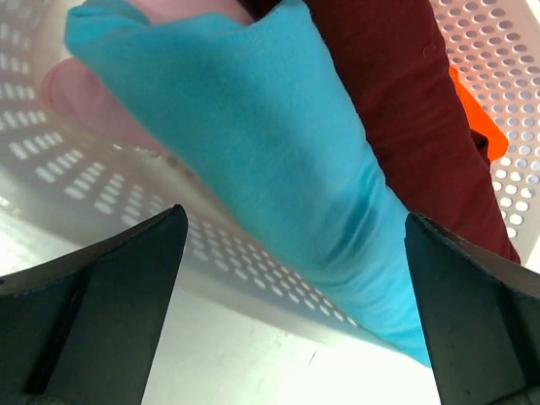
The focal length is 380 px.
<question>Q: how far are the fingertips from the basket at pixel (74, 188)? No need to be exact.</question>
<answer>about 8 centimetres</answer>
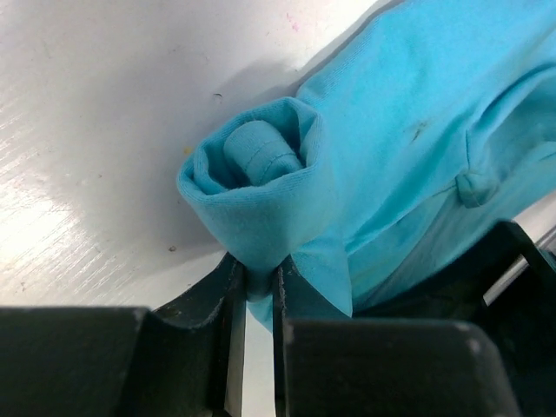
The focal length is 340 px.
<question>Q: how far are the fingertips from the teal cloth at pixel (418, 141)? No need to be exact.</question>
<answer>about 9 centimetres</answer>
